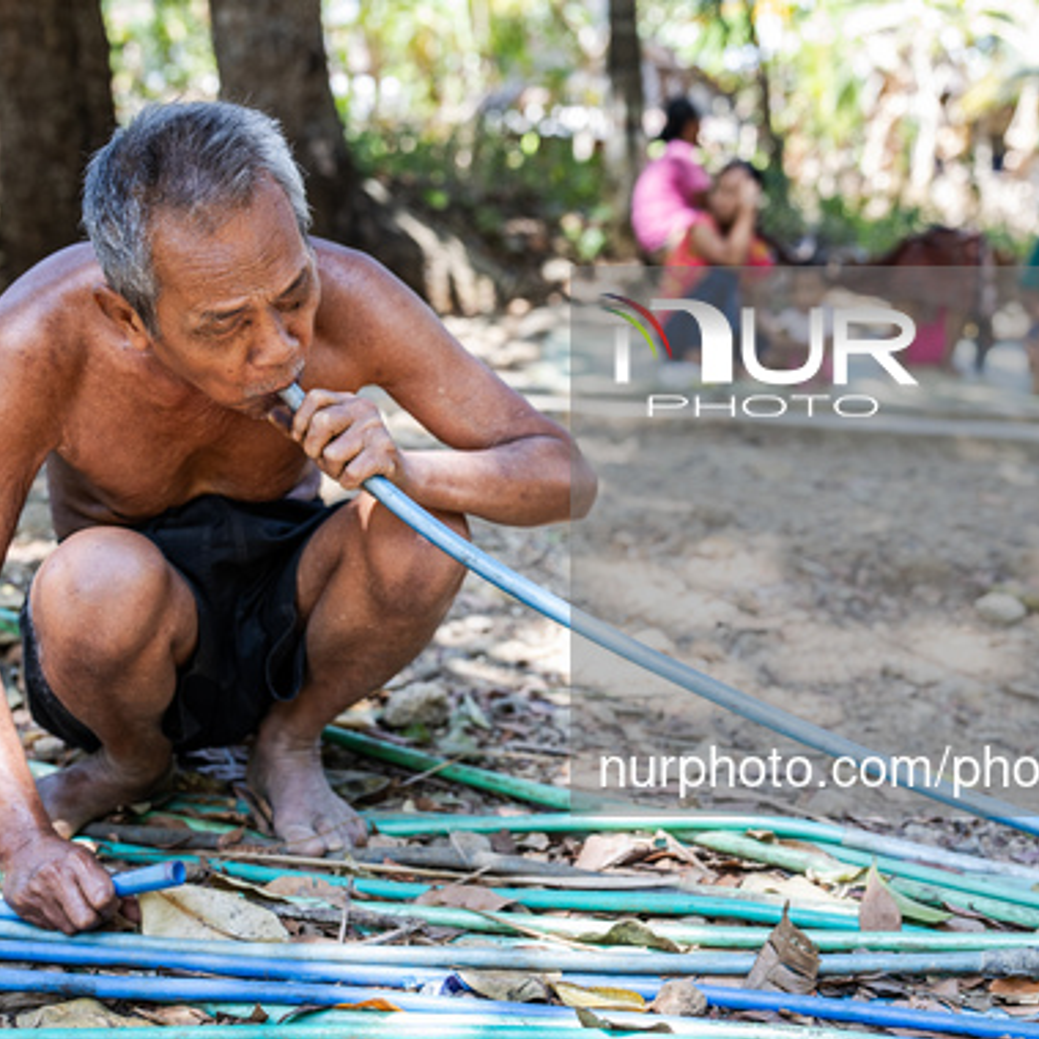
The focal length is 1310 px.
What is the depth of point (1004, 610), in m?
3.404
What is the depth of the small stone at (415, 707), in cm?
266.6
